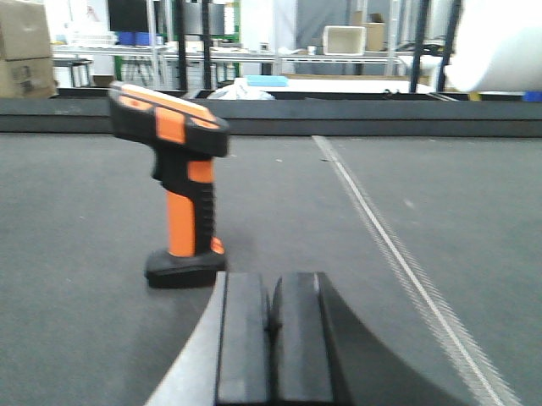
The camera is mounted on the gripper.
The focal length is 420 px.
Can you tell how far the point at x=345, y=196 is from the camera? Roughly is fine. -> About 64cm from the camera.
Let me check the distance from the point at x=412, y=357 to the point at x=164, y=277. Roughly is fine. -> ~23cm
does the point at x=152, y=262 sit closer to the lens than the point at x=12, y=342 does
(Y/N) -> N
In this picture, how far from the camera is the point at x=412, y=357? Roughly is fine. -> 33cm.
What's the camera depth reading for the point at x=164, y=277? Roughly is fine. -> The point at x=164, y=277 sits about 40cm away.
